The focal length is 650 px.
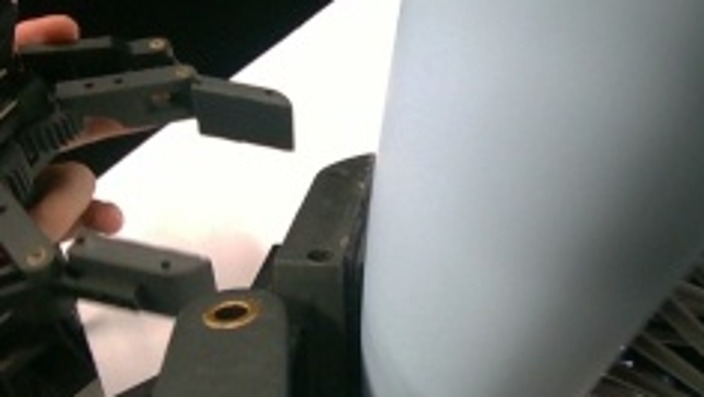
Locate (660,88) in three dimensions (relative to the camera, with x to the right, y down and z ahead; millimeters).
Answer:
(20, -7, 40)

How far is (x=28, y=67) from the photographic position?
0.822 ft

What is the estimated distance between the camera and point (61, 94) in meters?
0.248

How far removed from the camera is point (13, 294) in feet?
0.645

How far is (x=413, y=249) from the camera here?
2.40 inches

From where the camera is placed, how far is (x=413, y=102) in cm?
5.4

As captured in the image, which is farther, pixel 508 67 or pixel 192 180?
pixel 192 180

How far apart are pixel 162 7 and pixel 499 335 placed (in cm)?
113.0

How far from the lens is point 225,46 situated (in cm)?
116.4

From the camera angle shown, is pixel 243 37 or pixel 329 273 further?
pixel 243 37

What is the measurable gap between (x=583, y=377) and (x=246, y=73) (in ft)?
1.628

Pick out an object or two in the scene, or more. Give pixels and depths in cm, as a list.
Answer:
- brush (616, 132): 4.3 cm

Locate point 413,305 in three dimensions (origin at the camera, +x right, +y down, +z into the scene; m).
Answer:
(0.006, 0.011, 0.065)

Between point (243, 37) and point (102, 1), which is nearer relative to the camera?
point (102, 1)

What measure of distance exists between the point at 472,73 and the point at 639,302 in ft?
0.085

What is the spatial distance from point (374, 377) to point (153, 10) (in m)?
1.111

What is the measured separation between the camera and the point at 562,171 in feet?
0.154

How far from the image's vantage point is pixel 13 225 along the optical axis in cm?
20.3
